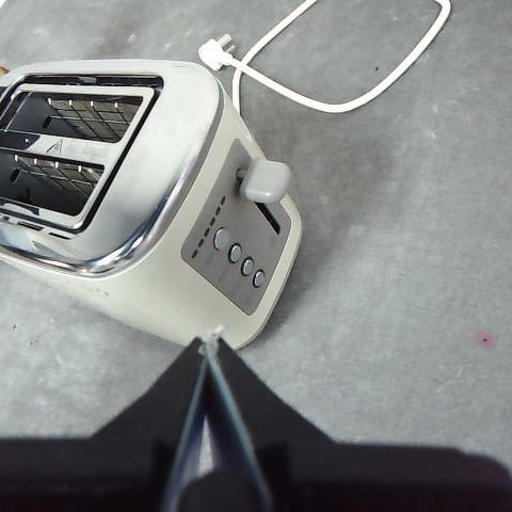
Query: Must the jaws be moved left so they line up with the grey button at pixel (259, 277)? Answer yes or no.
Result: no
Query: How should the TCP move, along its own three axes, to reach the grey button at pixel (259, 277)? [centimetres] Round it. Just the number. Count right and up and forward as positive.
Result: (3, -7, 21)
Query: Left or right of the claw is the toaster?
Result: left
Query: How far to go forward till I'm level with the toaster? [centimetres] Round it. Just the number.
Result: 16
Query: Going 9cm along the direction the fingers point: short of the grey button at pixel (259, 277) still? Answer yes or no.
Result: yes
